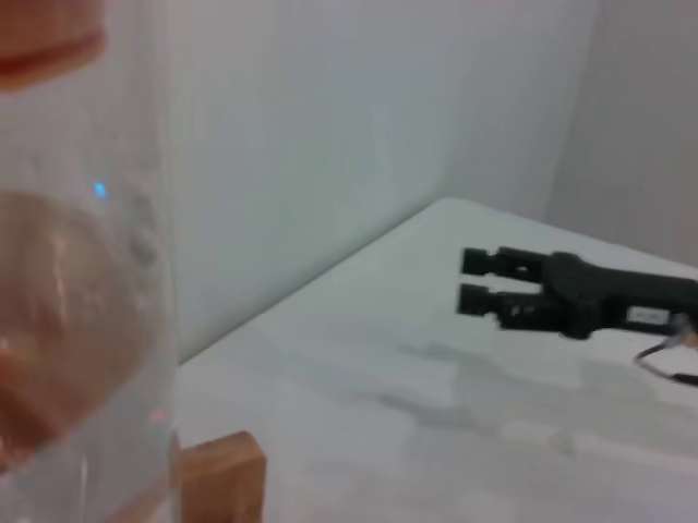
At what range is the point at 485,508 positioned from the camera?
39.9 cm

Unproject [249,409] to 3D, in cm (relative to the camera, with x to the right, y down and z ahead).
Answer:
(-6.3, 9.9, 45.3)

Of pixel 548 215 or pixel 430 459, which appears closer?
pixel 430 459

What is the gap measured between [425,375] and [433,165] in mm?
336

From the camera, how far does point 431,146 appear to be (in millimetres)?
753

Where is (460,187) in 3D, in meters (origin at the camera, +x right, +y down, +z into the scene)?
(0.154, -0.100, 0.862)

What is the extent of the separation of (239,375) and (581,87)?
2.843 ft

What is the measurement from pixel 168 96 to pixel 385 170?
30.8 centimetres

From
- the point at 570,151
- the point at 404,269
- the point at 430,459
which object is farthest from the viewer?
the point at 570,151

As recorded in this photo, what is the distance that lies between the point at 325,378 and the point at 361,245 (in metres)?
0.234

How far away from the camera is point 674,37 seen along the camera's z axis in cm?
100.9

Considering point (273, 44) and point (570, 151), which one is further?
point (570, 151)

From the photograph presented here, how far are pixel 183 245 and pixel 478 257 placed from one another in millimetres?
213

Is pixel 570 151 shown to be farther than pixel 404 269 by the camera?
Yes

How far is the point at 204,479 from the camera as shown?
0.798 feet

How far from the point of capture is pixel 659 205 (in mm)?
1111

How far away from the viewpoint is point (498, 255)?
48.5 centimetres

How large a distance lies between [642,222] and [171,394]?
37.12 inches

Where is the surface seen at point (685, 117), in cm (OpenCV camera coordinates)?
(53.3, -23.0, 104.1)

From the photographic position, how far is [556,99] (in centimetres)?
106.0

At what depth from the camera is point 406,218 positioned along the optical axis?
2.523 feet

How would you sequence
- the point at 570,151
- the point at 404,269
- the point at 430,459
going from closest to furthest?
the point at 430,459
the point at 404,269
the point at 570,151

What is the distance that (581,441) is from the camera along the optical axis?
458 mm
